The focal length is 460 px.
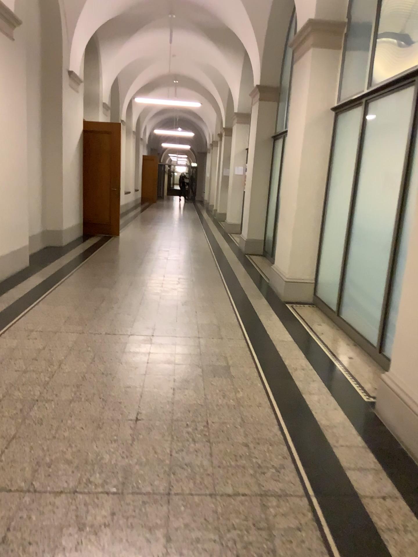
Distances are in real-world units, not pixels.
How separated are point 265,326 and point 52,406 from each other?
2310 millimetres

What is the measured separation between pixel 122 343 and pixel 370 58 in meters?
3.28

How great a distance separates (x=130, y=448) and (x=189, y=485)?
0.40 m

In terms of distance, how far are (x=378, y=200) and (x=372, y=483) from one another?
242 cm

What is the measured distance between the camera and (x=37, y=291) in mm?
4980

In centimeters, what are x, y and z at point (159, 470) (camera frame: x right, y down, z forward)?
(-23, 92, 216)

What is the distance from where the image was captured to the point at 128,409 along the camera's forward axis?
2699 mm

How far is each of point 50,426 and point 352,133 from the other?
3683mm

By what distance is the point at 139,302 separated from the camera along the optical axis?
4.92m

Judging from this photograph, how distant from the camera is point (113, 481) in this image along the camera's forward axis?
80.9 inches

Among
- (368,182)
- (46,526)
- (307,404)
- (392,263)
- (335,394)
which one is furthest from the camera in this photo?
(368,182)

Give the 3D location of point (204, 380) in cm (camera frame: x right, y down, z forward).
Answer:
(-2, 74, 316)

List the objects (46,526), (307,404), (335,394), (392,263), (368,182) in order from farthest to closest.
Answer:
(368,182) > (392,263) > (335,394) > (307,404) > (46,526)

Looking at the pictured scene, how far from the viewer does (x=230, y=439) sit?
246 centimetres

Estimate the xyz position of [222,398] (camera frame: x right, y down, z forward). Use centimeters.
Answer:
(9, 80, 292)

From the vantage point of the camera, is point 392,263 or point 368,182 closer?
point 392,263

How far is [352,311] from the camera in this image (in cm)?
438

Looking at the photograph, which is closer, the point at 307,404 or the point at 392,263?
the point at 307,404

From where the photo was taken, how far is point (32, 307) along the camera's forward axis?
4504 mm

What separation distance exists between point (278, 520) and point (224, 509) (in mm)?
226

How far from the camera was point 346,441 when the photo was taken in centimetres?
249

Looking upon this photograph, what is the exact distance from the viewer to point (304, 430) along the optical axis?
258cm
